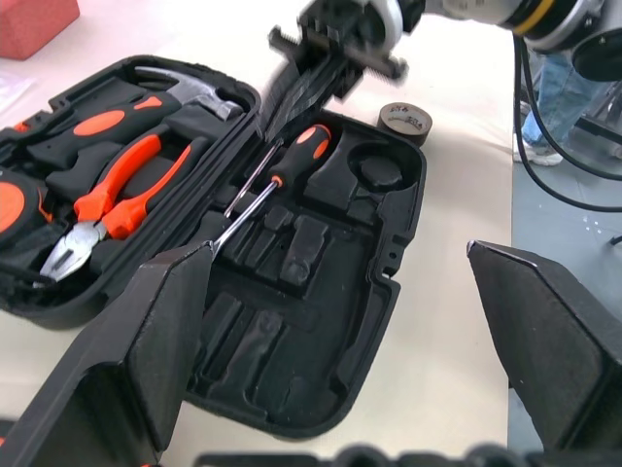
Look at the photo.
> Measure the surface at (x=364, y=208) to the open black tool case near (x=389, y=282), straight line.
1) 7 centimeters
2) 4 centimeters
1
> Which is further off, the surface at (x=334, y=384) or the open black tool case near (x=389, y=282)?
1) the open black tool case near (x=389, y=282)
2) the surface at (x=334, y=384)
1
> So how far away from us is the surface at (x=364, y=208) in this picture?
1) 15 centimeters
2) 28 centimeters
2
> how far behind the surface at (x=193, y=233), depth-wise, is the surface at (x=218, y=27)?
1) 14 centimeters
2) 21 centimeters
2
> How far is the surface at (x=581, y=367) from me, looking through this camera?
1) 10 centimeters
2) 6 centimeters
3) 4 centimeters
2
